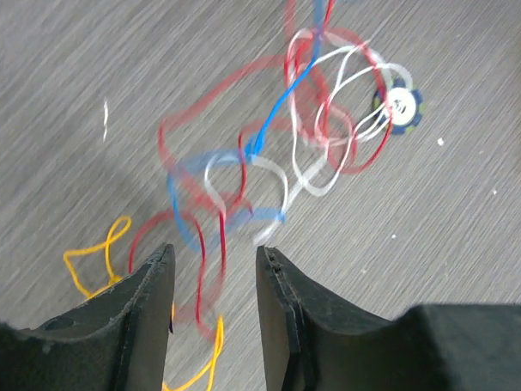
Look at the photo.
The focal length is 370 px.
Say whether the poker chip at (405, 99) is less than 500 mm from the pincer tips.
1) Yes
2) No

1

